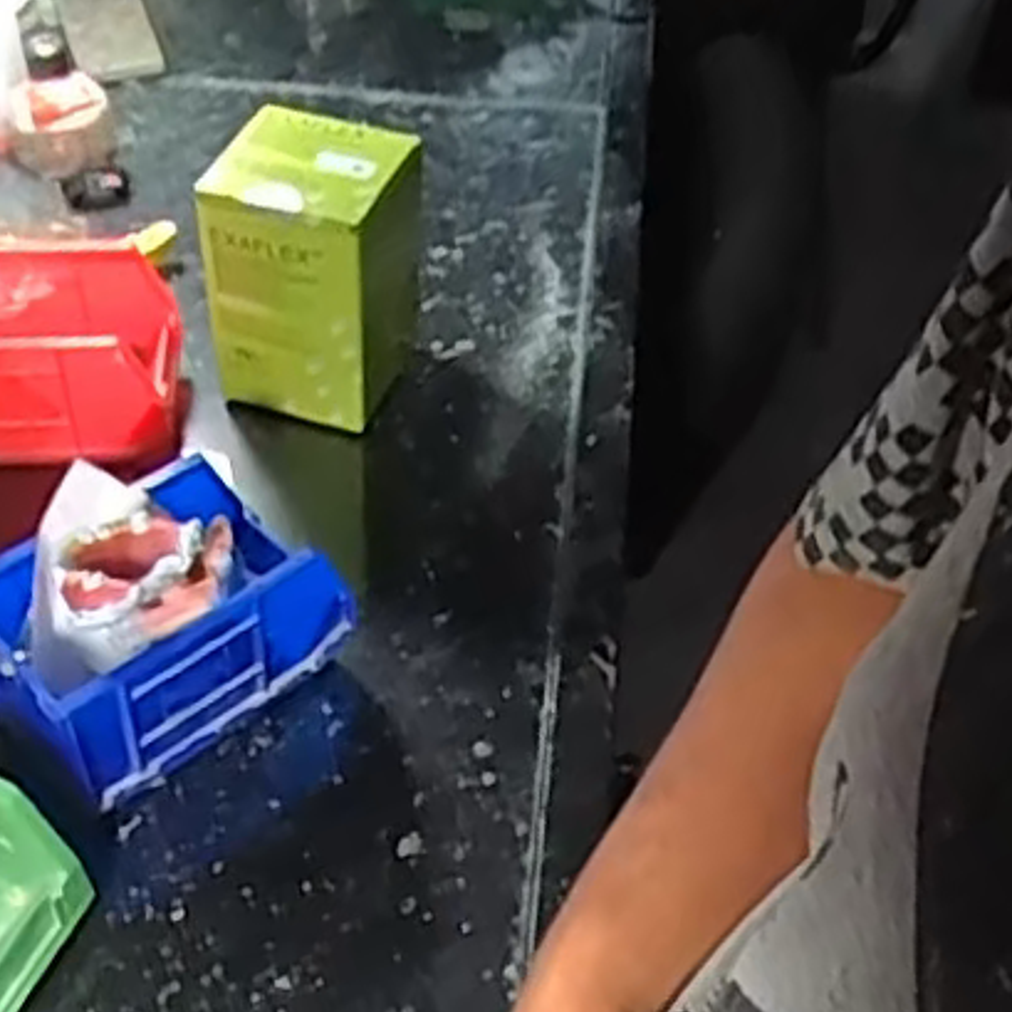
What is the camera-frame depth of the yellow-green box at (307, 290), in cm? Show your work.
Edges: (311, 110), (313, 426)
True size parallel to the image plane ≈ 18.5 cm
Size in the image = √((313 - 311)² + (426 - 110)²) = 316 px
Focal length ≈ 1380 px
Distance from the camera = focal length × true size / size in the image = 1380 × 18.5 / 316 = 80.8 cm
